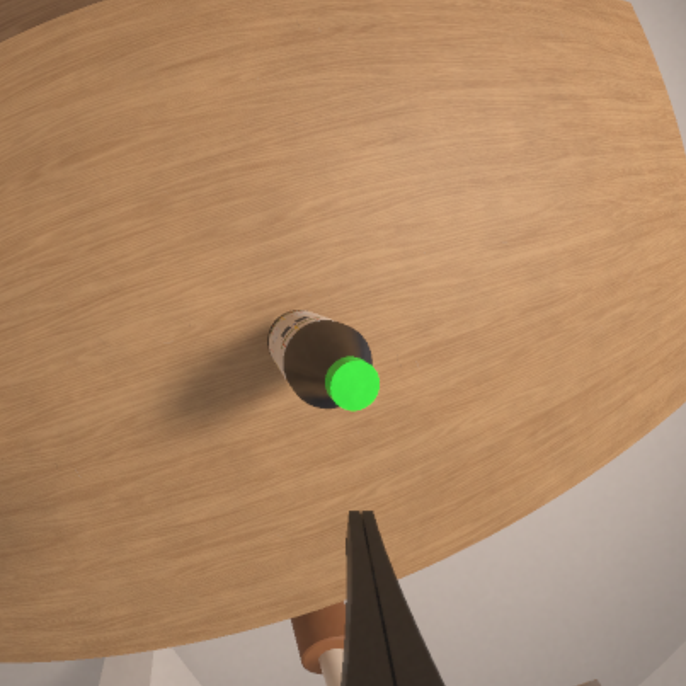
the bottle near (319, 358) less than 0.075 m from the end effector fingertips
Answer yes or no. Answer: no
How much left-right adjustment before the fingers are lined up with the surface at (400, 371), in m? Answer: right by 0.083 m
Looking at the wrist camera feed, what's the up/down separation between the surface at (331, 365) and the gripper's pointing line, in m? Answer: up by 0.017 m
